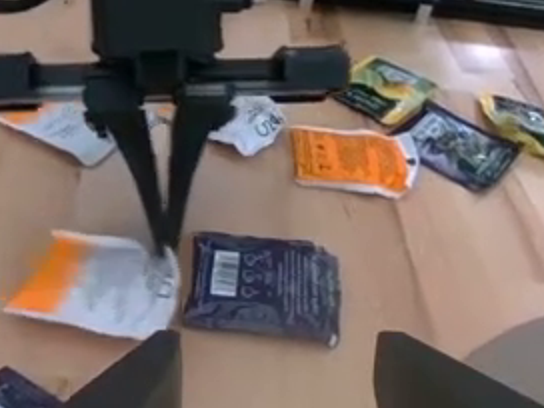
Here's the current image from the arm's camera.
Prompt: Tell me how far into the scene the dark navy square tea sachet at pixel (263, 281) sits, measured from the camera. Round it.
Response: Roughly 32 cm.

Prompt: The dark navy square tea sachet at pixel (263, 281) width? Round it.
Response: Roughly 7 cm.

